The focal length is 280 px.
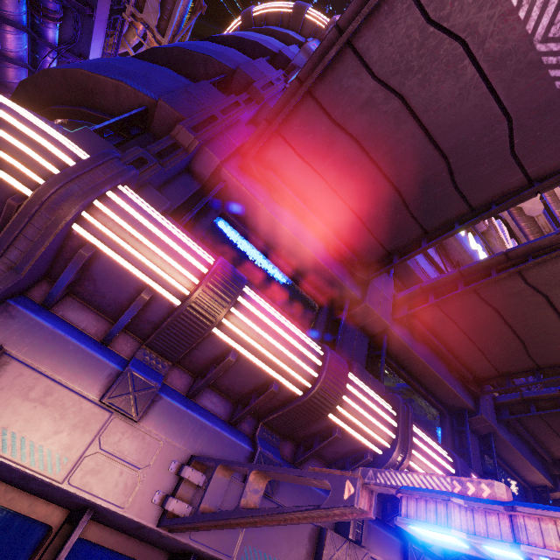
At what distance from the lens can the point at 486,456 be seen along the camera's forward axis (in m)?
8.59

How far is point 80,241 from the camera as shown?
8.90 ft

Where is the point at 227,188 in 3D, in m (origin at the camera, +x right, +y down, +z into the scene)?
(-1.02, -1.76, 5.38)

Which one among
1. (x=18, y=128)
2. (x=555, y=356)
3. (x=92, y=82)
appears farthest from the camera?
(x=555, y=356)

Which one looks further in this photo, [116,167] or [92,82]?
[92,82]

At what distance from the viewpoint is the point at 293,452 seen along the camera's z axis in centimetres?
400

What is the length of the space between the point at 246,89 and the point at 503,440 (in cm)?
1202

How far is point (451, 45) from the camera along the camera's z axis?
3.76 metres

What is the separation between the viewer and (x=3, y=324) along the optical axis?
2.52 m

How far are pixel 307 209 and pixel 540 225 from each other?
1628 centimetres

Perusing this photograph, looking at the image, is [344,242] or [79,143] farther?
[344,242]

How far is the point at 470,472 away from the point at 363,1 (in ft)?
23.9

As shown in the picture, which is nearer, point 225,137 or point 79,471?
point 79,471

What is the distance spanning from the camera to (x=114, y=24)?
2200 inches

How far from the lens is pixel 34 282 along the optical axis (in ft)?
9.34

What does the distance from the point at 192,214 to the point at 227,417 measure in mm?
3062

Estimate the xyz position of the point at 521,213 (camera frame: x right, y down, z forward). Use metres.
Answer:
(13.20, -3.62, 15.33)

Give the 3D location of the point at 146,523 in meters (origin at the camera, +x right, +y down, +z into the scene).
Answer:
(-1.25, 2.27, 2.61)

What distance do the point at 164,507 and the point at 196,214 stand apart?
160 inches

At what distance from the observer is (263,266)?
585 centimetres

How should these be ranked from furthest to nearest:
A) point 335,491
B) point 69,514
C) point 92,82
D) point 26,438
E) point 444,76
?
1. point 92,82
2. point 444,76
3. point 69,514
4. point 26,438
5. point 335,491

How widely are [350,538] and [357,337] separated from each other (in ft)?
11.7

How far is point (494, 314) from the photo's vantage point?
646cm
